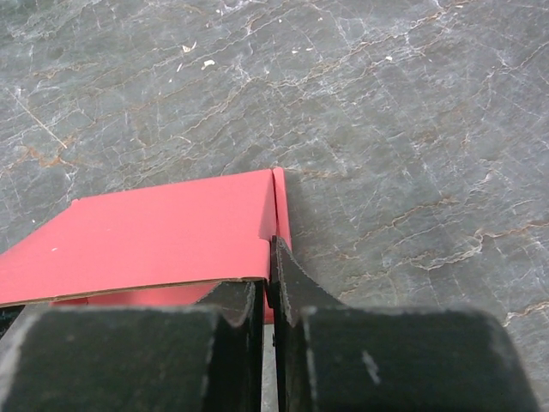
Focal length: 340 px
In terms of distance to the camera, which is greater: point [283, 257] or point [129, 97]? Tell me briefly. Point [129, 97] is further.
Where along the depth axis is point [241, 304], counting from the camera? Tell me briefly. Approximately 8.0 centimeters.
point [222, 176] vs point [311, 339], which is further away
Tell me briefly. The farther one is point [222, 176].
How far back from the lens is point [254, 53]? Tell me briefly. Roughly 24.7 centimeters.
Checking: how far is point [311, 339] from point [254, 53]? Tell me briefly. 24.9 centimeters or so.
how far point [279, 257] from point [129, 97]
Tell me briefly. Straight line: 20.0 centimeters.
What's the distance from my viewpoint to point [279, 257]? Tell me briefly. 11.9 centimeters from the camera.
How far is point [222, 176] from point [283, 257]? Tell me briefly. Estimated: 11.1 centimeters.
